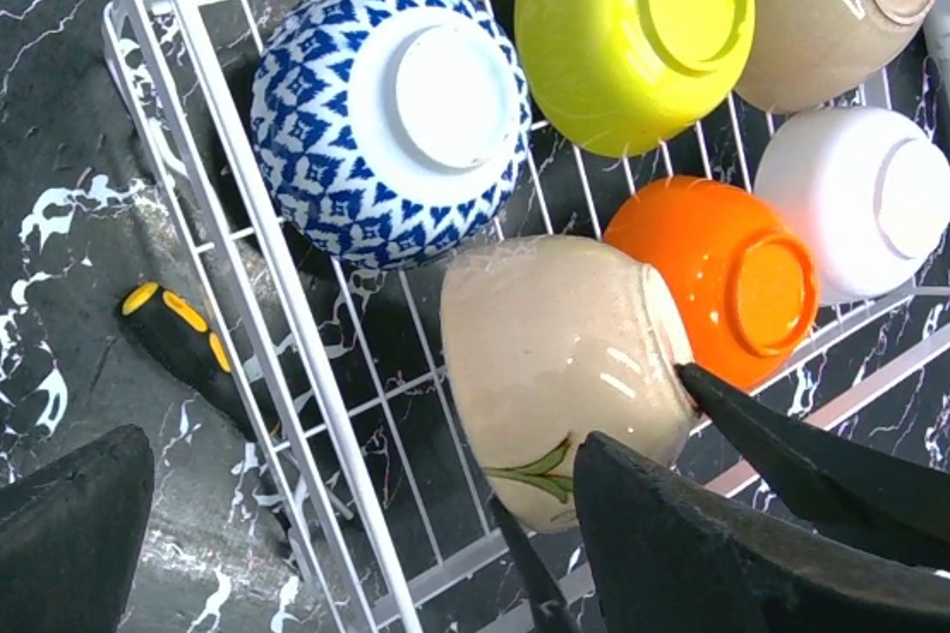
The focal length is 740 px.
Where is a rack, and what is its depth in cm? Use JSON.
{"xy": [141, 26], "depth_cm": 20.6}
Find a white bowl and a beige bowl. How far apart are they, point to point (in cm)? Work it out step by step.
White bowl: at (853, 179), depth ≈ 36.1 cm
Beige bowl: at (565, 338), depth ≈ 24.6 cm
Offset across the image ≈ 19.1 cm
Depth offset = 36.1 - 24.6 = 11.5 cm
Total distance = sqrt(offset across the image^2 + depth offset^2) = sqrt(19.1^2 + 11.5^2) = 22.3 cm
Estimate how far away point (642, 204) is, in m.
0.346
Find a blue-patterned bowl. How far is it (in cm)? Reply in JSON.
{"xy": [388, 112], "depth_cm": 25.0}
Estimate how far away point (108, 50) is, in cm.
29.7
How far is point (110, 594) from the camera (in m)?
0.126
